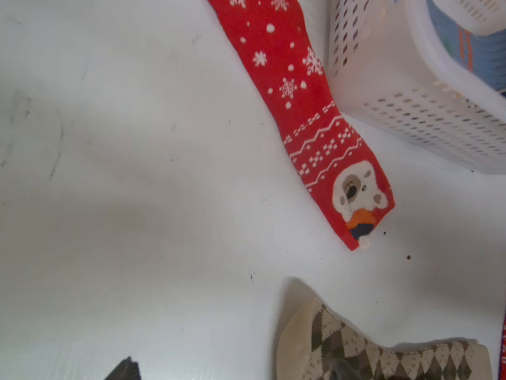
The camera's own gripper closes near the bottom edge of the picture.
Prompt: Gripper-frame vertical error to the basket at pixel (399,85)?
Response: 82 mm up

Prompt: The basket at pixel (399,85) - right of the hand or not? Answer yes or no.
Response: yes

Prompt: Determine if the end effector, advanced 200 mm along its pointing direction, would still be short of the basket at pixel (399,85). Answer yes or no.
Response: no

